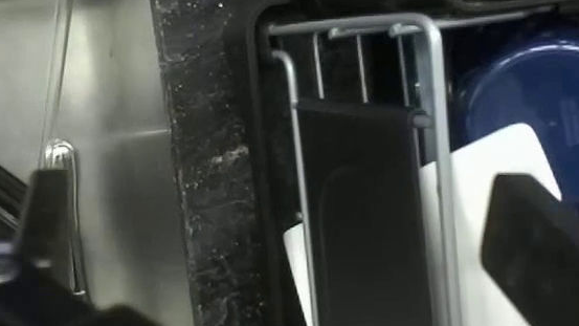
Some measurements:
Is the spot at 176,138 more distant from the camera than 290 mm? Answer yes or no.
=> Yes
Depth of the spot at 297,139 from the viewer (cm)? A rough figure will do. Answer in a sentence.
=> The spot at 297,139 sits 36 cm from the camera.
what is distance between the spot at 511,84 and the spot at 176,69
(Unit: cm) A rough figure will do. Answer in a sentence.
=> The straight-line distance between the spot at 511,84 and the spot at 176,69 is 17 cm.
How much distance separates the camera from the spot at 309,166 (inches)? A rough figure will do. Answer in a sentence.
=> Looking through the camera, the spot at 309,166 is about 14 in away.
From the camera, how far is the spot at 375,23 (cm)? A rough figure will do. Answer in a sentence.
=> The depth of the spot at 375,23 is 29 cm.
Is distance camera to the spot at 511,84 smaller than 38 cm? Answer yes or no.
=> Yes
